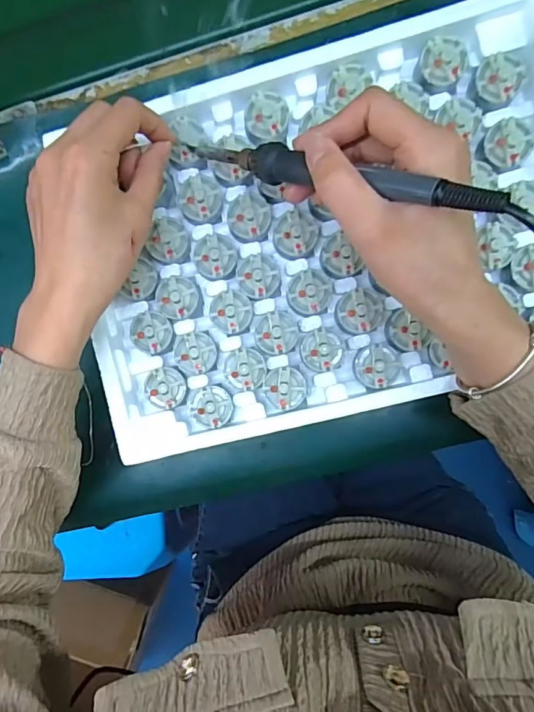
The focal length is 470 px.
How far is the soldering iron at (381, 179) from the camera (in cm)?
26.6
